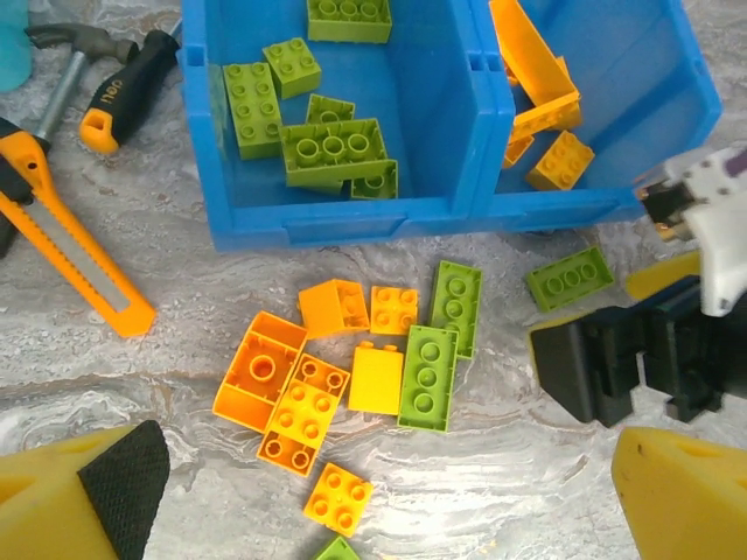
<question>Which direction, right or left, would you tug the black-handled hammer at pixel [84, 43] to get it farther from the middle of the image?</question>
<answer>Left.</answer>
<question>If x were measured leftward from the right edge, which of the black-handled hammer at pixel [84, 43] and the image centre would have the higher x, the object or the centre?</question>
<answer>The object.</answer>
